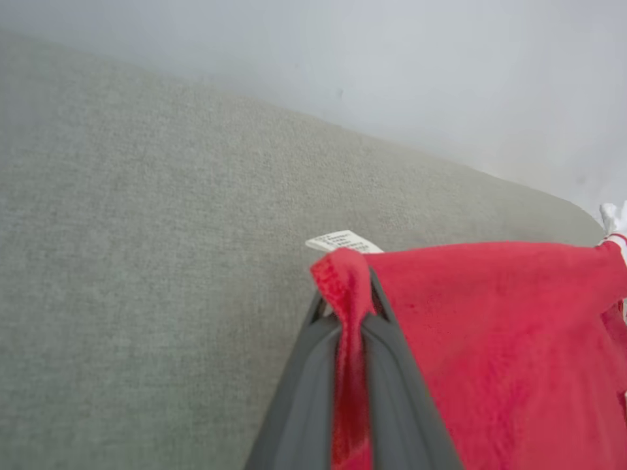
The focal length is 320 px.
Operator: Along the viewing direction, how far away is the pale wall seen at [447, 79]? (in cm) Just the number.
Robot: 50.1
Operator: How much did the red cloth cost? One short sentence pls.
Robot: I can't tell what the red cloth cost from a photo.
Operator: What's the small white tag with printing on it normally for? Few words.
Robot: showing product or care info
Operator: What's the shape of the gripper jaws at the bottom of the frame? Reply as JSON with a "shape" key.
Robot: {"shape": "tapered, narrowing toward the tips"}
